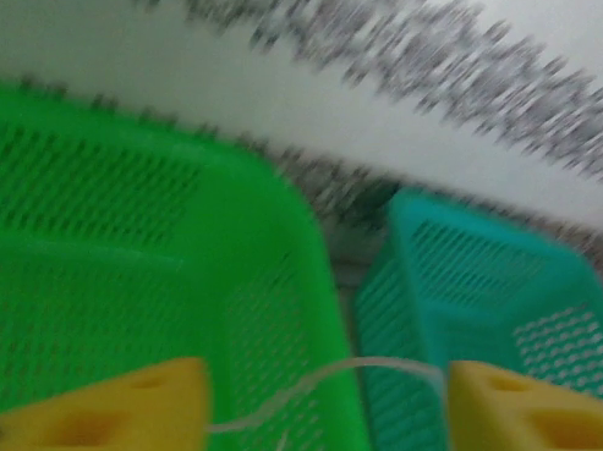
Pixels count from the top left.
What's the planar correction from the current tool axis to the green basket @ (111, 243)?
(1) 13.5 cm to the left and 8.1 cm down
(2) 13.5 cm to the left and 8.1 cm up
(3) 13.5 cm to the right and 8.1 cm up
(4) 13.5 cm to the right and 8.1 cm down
1
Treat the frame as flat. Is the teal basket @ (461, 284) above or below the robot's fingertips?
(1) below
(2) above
2
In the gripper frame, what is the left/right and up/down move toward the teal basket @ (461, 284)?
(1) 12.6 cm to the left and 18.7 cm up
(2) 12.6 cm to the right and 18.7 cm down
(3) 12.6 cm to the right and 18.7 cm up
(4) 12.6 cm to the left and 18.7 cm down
2
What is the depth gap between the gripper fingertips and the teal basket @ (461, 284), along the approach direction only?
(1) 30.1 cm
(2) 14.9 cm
1
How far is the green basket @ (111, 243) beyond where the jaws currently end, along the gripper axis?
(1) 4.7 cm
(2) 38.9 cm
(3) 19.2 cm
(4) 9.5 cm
3
